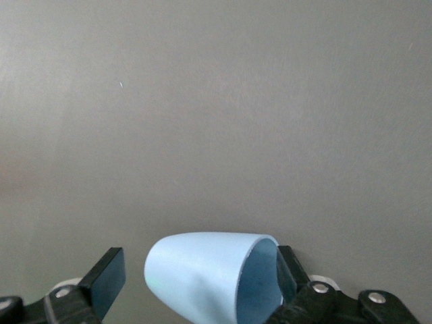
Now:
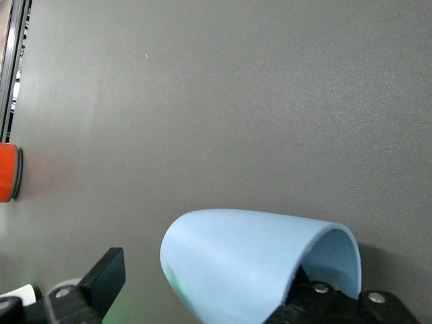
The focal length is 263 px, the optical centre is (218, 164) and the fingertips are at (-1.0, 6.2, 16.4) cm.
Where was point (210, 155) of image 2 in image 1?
[181, 182]
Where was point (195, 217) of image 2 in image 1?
[172, 240]
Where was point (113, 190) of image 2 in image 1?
[83, 201]
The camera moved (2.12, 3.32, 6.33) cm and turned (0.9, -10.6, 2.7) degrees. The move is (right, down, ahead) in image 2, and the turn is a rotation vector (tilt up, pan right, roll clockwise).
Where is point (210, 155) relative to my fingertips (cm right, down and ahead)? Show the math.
Same point in image 1: (181, 182)
Lens distortion: small
With the camera's turn undone = (181, 182) rotated by (-0.9, 10.6, -2.7) degrees = (231, 187)
Parallax in y = 187 - 155 = 32 px
Pixels from centre = 187 - 164 = 23 px
Depth = (focal length × move down - pixels from centre × move ahead) / parallax = (263 × 3.32 - 23 × 6.33) / 32 = (873.16 - 145.59) / 32 = 727.57 / 32 = 22.7 cm
Right of the camera = (x - centre x) × depth / focal length = (210 - 218) × 22.7 / 263 = -0.7 cm
Down from the camera = (y - centre y) × depth / focal length = (155 - 164) × 22.7 / 263 = -0.8 cm
Offset = (right, down, depth) - fingertips = (-0.7, -0.8, 22.7) - (-1.0, 6.2, 16.4) = (0.3, -7.0, 6.3) cm
Between the fingers? no
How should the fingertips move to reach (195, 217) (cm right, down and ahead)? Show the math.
Same point in image 1: (172, 240)
Lens distortion: small
With the camera's turn undone = (172, 240) rotated by (-0.9, 10.6, -2.7) degrees = (225, 244)
Parallax in x = 225 - 195 = 30 px
Pixels from centre = 225 - 218 = 7 px
Depth = (focal length × move right - pixels from centre × move ahead) / parallax = (263 × 2.12 - 7 × 6.33) / 30 = (557.56 - 44.31) / 30 = 513.25 / 30 = 17.1 cm
Right of the camera = (x - centre x) × depth / focal length = (195 - 218) × 17.1 / 263 = -1.5 cm
Down from the camera = (y - centre y) × depth / focal length = (217 - 164) × 17.1 / 263 = 3.4 cm
Offset = (right, down, depth) - fingertips = (-1.5, 3.4, 17.1) - (-1.0, 6.2, 16.4) = (-0.5, -2.8, 0.7) cm
Between the fingers? no
